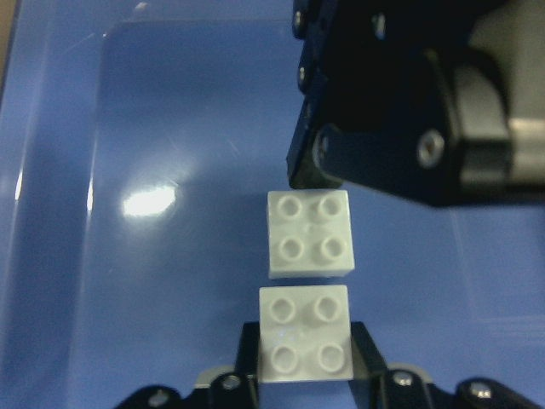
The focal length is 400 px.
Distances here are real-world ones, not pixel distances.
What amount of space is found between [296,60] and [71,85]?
0.352 feet

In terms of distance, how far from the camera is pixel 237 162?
0.183m

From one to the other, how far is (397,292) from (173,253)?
96mm

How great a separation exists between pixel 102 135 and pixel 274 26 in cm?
10.3

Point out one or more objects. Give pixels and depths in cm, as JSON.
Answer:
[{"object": "blue tray", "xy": [171, 282], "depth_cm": 16.5}]

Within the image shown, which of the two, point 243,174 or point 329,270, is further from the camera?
point 243,174

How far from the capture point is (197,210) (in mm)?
175

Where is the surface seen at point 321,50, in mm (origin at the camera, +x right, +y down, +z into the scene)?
(11, -38, 97)

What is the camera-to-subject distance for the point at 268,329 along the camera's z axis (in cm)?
13.9

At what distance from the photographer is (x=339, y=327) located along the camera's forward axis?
139mm

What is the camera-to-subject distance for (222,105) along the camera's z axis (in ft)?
0.630

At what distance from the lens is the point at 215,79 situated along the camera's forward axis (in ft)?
0.643

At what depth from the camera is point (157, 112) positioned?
18.9 centimetres

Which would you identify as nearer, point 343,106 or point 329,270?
point 343,106

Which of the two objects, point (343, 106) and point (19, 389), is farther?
point (19, 389)

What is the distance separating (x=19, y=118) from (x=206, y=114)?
0.077m

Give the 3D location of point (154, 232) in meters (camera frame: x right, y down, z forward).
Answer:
(-0.052, 0.012, 0.171)

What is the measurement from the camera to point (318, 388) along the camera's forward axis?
6.07 inches
